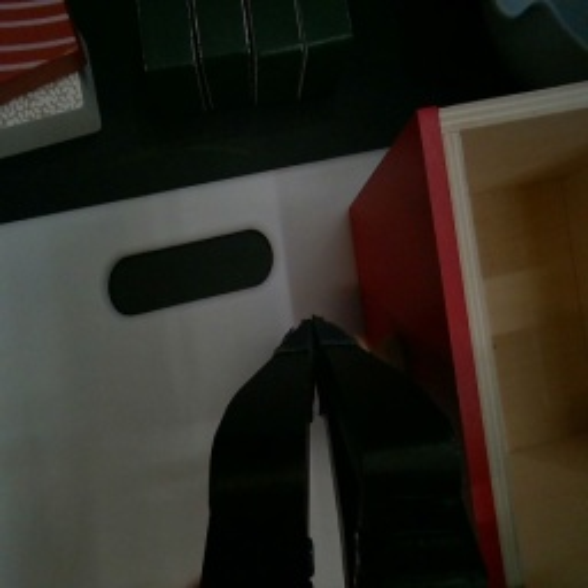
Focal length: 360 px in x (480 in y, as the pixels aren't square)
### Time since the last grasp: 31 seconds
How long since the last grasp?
It has been 31 seconds since the last grasp.

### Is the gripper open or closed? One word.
Closed

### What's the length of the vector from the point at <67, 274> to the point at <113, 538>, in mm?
Around 107mm

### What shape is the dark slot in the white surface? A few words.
A long rounded oval

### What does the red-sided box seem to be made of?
It seems to be made of wood.

